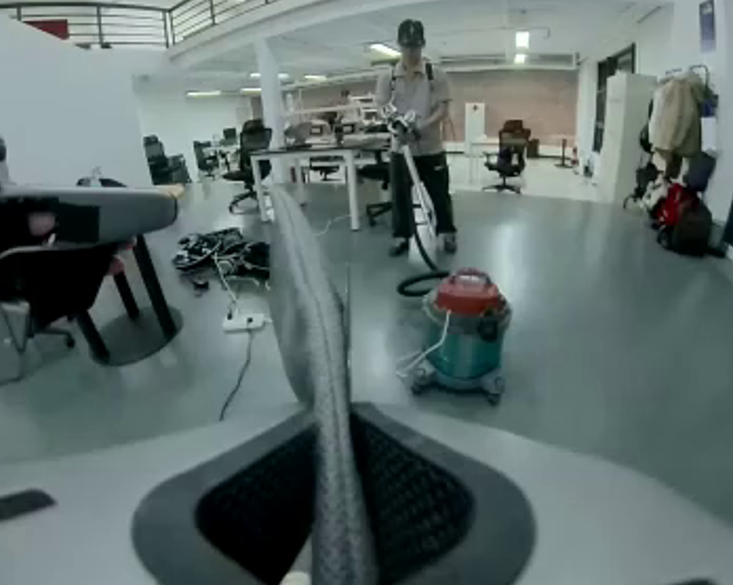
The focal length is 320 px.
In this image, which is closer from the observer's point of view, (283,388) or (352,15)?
(283,388)

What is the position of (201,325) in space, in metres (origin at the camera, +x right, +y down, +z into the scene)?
(-0.950, 0.210, 1.703)

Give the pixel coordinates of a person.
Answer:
[422,148]

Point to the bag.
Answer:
(325,388)

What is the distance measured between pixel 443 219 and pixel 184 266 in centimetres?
205.6

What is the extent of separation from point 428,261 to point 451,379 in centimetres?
101.9

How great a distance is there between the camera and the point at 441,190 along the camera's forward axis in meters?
2.282

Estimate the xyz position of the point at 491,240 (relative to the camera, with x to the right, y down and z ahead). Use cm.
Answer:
(104.8, -41.0, 253.6)

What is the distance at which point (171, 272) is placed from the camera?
2314 mm

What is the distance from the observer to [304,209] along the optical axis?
3.647 m

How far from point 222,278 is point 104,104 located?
10.886ft

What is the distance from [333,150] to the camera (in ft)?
8.193

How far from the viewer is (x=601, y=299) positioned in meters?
1.723

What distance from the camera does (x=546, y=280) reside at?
194.5cm

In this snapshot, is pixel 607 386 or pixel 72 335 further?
pixel 72 335

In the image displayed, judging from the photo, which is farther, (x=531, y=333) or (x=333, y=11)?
(x=333, y=11)

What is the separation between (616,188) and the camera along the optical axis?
341.3 centimetres

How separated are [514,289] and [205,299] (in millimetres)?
1974

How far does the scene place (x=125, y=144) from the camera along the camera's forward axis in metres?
3.275
